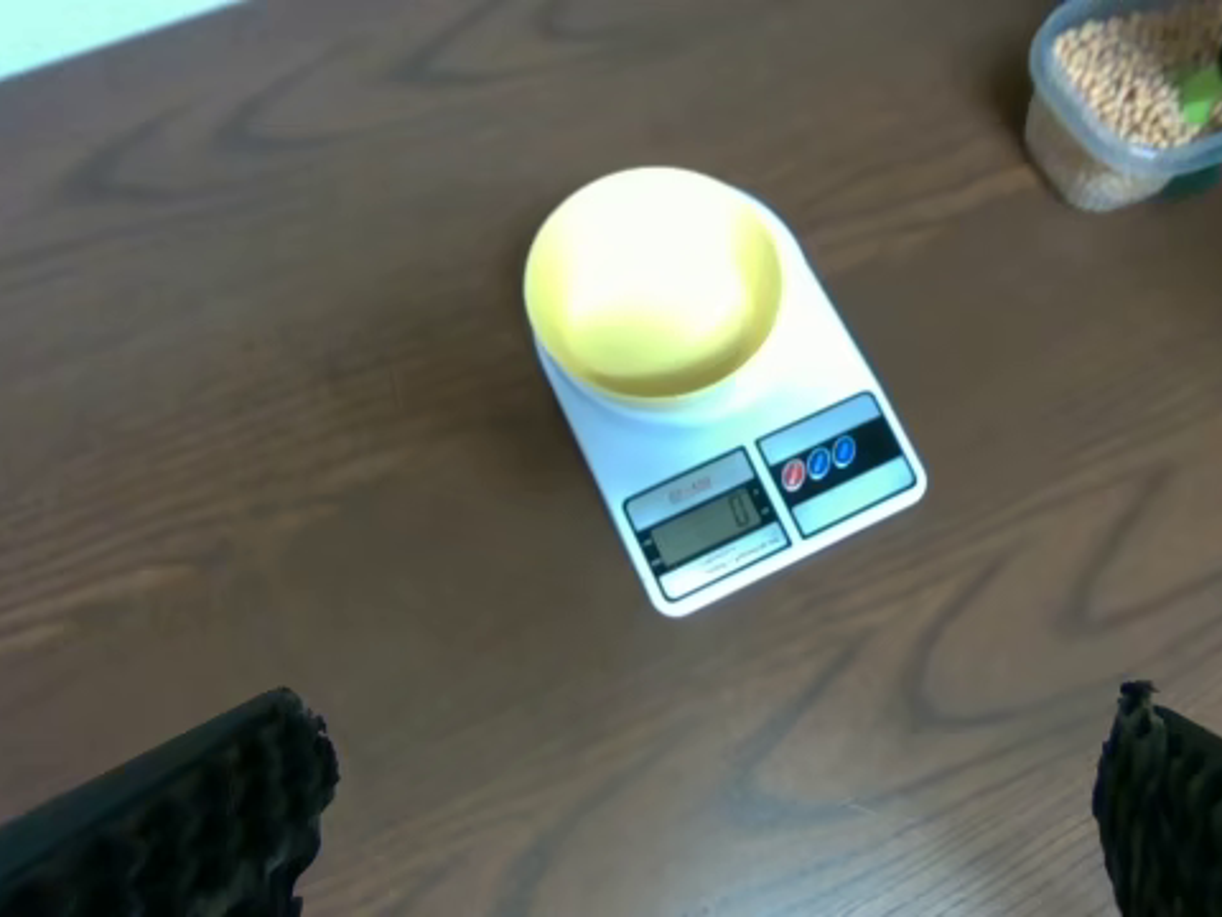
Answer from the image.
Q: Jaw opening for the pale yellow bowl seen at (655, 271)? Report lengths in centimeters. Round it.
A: 12 centimeters
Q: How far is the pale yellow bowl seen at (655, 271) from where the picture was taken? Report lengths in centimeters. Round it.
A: 42 centimeters
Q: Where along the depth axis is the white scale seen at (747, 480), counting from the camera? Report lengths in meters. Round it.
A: 0.41 meters
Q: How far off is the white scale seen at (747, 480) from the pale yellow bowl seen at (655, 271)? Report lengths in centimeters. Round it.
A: 12 centimeters
